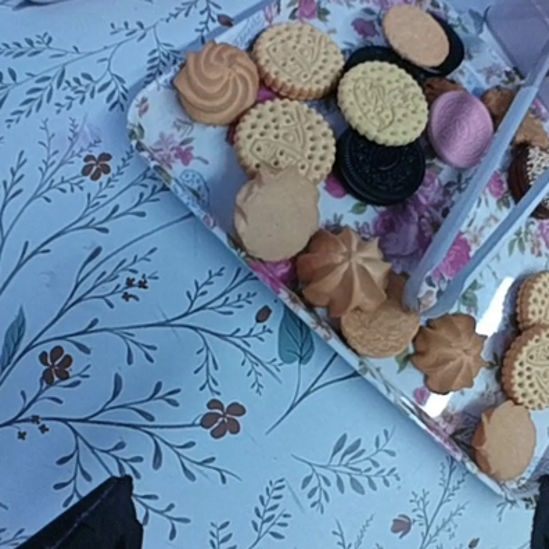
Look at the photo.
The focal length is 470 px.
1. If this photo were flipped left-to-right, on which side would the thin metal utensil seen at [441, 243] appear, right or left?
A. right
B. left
B. left
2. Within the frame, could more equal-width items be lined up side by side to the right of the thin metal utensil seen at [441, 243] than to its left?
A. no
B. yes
A. no
